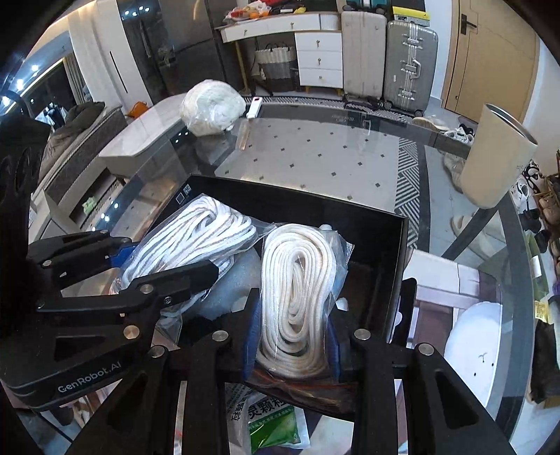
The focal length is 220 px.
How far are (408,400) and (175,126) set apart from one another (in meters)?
0.94

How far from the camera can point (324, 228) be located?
143 millimetres

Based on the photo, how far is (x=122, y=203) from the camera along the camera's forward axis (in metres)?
0.29

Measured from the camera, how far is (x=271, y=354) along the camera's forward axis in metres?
0.10

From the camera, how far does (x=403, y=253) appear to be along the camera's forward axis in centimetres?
10.8

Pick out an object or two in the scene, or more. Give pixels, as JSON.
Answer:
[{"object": "striped rope", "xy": [196, 238]}]

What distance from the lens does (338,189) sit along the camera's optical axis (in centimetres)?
24.1

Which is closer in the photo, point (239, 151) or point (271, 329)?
point (271, 329)

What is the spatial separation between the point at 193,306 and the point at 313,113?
383mm

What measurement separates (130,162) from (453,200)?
3.194 feet

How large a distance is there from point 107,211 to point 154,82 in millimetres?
2681

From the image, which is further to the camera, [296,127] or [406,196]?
[296,127]

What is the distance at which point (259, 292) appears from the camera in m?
0.11

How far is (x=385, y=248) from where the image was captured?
13.9cm

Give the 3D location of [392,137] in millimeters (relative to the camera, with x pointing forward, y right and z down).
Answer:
(297, 170, -174)

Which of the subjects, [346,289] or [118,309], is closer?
[118,309]

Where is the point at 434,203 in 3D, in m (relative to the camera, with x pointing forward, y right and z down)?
(0.216, 0.176, -0.047)

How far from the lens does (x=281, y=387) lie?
0.298 ft
